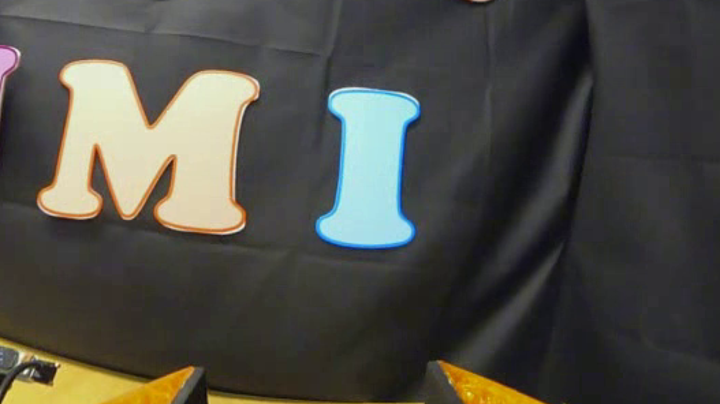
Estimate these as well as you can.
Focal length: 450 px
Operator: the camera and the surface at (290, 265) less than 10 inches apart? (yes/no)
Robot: No
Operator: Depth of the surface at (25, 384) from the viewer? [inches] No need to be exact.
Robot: 20 inches
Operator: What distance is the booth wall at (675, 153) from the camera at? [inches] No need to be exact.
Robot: 25 inches
